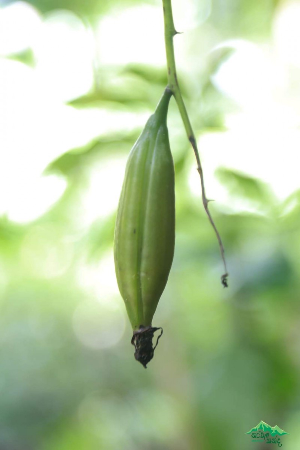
Seen from the camera, the green seed pod lies at a depth of 16.1 centimeters.
The pod tip sits 16.1 centimeters from the camera.
Point [141, 341] lies at roughly 16.1 centimeters from the camera.
The depth of point [147, 287] is 16.0 centimeters.
The distance between the camera and point [152, 232] comes out to 16.0 centimeters.
